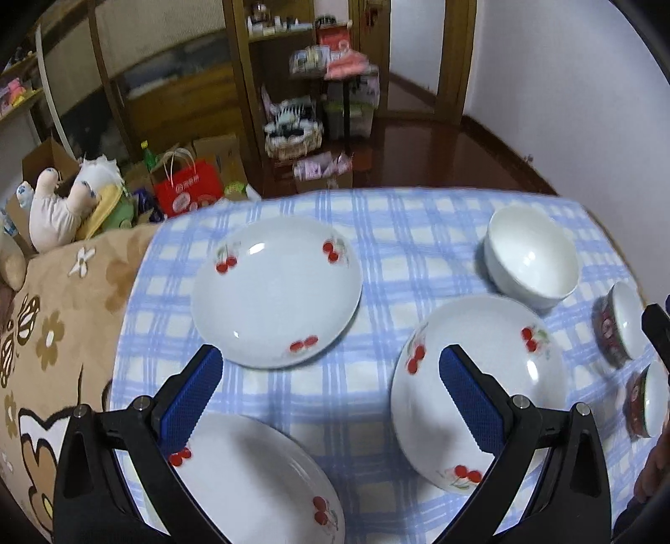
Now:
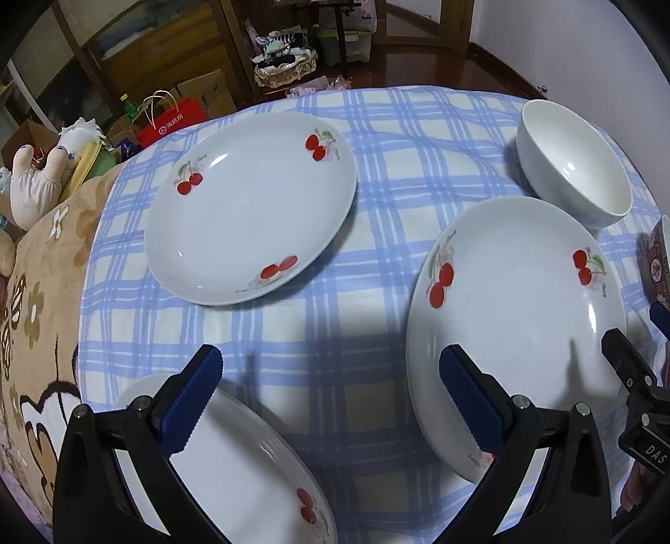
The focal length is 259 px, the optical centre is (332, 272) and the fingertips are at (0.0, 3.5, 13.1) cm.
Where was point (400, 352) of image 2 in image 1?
[387, 404]
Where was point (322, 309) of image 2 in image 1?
[334, 373]
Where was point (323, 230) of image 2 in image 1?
[336, 320]
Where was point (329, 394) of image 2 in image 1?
[338, 430]
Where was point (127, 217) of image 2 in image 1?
[166, 281]
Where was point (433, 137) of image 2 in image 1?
[419, 243]
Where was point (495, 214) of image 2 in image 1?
[458, 308]
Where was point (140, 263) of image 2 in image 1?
[183, 324]
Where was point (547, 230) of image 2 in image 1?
[500, 315]
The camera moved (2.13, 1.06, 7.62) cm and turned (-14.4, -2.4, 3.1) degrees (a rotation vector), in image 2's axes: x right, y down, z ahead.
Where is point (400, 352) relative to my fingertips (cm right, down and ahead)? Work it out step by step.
In image 1: (387, 404)
Lens distortion: too large to triangulate
Estimated depth: about 14.3 cm
Right of the camera: about 4.0 cm
Down from the camera: about 4.7 cm
Offset = (right, down, depth) - fingertips = (4.0, 4.7, 14.3) - (0.0, 3.5, 13.1) = (4.0, 1.2, 1.2) cm
Between the fingers? maybe
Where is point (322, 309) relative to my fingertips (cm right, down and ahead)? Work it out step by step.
In image 1: (334, 373)
Lens distortion: small
Without the rotation = (334, 373) rotated by (14.4, 2.4, -3.1) degrees = (348, 303)
Parallax in x = 348 - 322 = 26 px
Pixels from centre = 348 - 332 = 16 px
Depth = (focal length * move right - pixels from centre * move ahead) / parallax = (259 * 2.13 - 16 * 7.62) / 26 = (551.67 - 121.92) / 26 = 429.75 / 26 = 16.5 cm
Right of the camera = (x - centre x) * depth / focal length = (322 - 332) * 16.5 / 259 = -0.6 cm
Down from the camera = (y - centre y) * depth / focal length = (309 - 272) * 16.5 / 259 = 2.4 cm
Offset = (right, down, depth) - fingertips = (-0.6, 2.4, 16.5) - (0.0, 3.5, 13.1) = (-0.6, -1.1, 3.4) cm
Between the fingers? no
